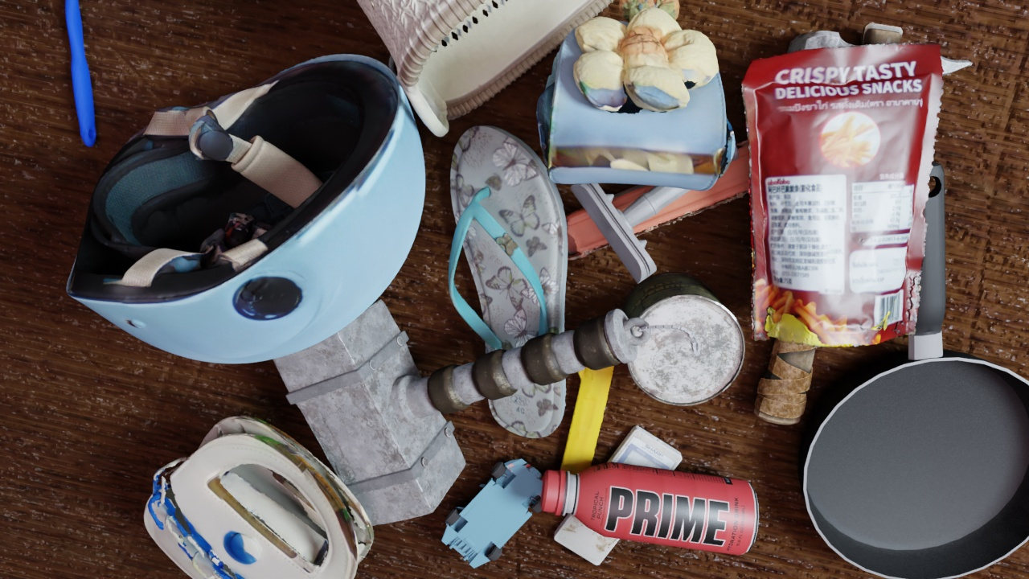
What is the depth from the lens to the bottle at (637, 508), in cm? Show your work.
Edge pixels: (542, 490), (757, 520)
Physical span across the view: about 18.5 cm
Span in the image = sqrt((757 - 542)^2 + (520 - 490)^2) = 217 px
Focal length: about 740 px
Distance = focal length * physical span / span in the image = 740 * 18.5 / 217 = 63.1 cm
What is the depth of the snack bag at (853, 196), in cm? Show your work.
Edge pixels: (842, 48), (842, 346)
Physical span across the view: about 21.1 cm
Span in the image = 346 - 48 = 298 px
Distance = focal length * physical span / span in the image = 740 * 21.1 / 298 = 52.4 cm
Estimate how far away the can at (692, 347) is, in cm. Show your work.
Edge pixels: (683, 274), (683, 405)
Physical span across the view: about 10.6 cm
Span in the image = 405 - 274 = 131 px
Distance = focal length * physical span / span in the image = 740 * 10.6 / 131 = 59.9 cm
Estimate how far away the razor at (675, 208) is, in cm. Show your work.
Edge pixels: (567, 235), (748, 189)
Physical span across the view: about 13.9 cm
Span in the image = sqrt((748 - 567)^2 + (235 - 189)^2) = 187 px
Distance = focal length * physical span / span in the image = 740 * 13.9 / 187 = 55.0 cm
